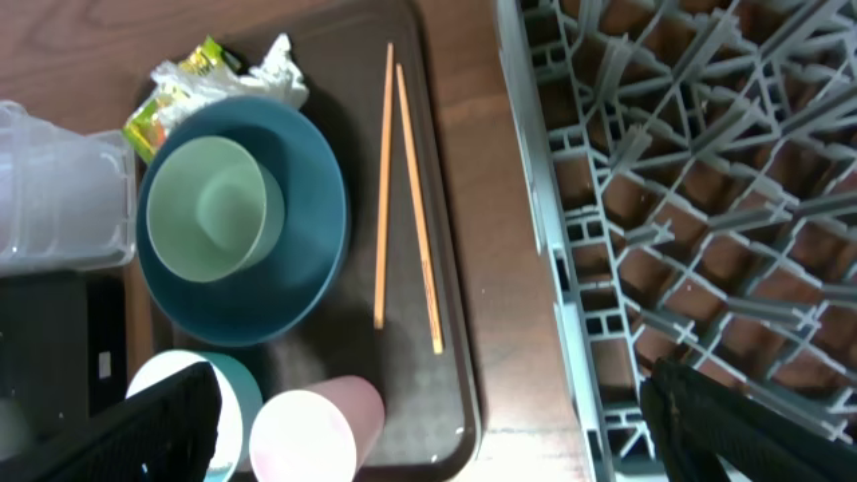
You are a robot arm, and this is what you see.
(1) Left/right offset of the large blue bowl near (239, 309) with respect to the end effector? Measure in millimeters. Digits only. Count right as positive.
Solution: -165
(2) Left/right offset of the black tray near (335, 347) with respect to the end effector? Measure in millimeters. Digits only. Count right as positive.
Solution: -77
(3) What is the depth value of the large blue bowl? Measure in millimeters. Digits only.
Solution: 380
(4) How far in front of the end effector tip, along its axis, is the black tray? Measure in millimeters. Digits only.
Solution: 224
